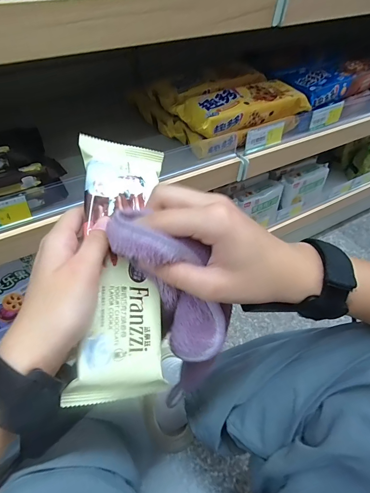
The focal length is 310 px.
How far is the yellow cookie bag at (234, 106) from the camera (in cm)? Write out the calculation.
Endpoints: (183, 122), (302, 93)
Physical size ≈ 20.1 cm
Apparent size = √((302 - 183)² + (122 - 93)²) = 122 px
Distance from the camera = focal length · physical size / apparent size = 310 · 20.1 / 122 = 51.1 cm
